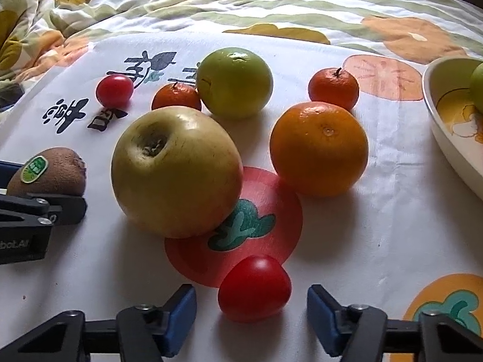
- closer: the red cherry tomato at (255, 289) or the large orange at (319, 149): the red cherry tomato
- the red cherry tomato at (255, 289) width (real): 3.4 cm
- closer to viewer the green apple at (235, 83) vs the big yellow-green pear at (176, 171): the big yellow-green pear
- est. distance the big yellow-green pear at (176, 171) to the green apple at (235, 83): 9.6 cm
